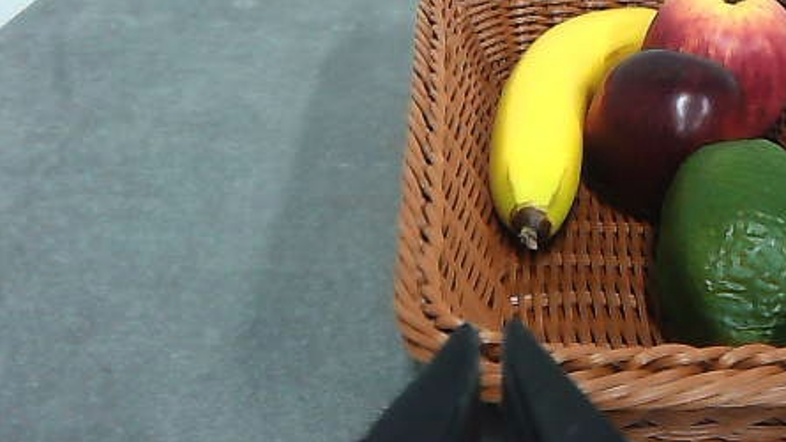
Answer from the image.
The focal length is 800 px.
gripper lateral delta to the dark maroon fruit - 63 mm right
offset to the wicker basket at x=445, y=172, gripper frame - 17 mm left, 30 mm down, 147 mm forward
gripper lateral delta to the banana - 22 mm right
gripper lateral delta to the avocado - 75 mm right
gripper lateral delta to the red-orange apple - 100 mm right
